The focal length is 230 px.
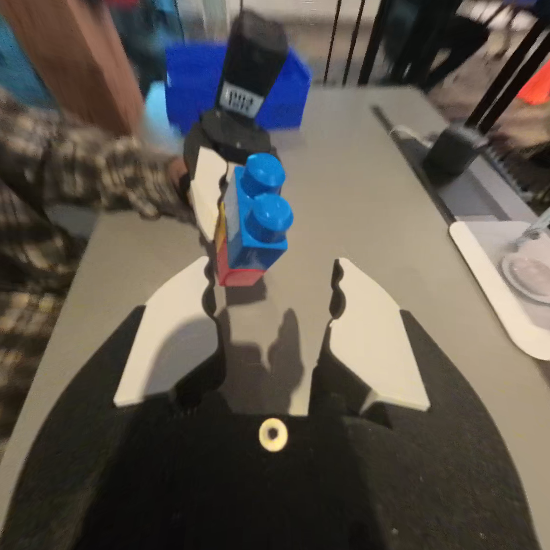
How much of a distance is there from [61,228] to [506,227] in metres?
0.747

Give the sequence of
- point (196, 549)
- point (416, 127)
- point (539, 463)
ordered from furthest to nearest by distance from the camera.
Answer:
point (416, 127) > point (539, 463) > point (196, 549)

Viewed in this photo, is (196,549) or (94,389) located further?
(94,389)

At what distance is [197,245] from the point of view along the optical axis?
13.81 inches

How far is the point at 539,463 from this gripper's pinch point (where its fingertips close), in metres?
0.344

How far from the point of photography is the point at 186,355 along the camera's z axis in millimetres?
70

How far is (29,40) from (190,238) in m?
0.699

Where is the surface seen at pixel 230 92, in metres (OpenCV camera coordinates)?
(-0.043, -0.174, 0.220)

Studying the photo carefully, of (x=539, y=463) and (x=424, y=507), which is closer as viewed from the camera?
(x=424, y=507)

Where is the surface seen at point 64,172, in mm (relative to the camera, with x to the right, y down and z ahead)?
(-308, -150, 338)

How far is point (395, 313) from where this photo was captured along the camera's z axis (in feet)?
0.286

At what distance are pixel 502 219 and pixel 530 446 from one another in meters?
0.352

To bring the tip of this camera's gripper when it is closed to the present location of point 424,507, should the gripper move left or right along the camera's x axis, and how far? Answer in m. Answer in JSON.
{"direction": "right", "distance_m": 0.026}

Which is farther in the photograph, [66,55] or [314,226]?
[66,55]

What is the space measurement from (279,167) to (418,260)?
303 millimetres

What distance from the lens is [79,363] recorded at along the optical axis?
10.19 inches

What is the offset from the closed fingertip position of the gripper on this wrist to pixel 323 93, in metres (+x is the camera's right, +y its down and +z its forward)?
(0.137, -0.502, 0.505)

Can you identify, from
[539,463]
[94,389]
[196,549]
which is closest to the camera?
[196,549]

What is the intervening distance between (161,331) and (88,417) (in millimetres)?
28

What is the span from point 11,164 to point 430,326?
0.601 meters

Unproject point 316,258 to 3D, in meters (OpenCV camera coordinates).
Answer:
(0.063, -0.024, 0.349)

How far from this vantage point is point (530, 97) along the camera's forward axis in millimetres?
2474

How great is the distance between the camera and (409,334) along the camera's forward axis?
0.258 feet

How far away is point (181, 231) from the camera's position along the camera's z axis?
364 mm

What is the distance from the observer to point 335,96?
0.642 meters

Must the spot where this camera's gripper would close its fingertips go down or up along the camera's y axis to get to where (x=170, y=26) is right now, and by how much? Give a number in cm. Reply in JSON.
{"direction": "up", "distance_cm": 208.9}

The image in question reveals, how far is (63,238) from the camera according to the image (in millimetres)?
371
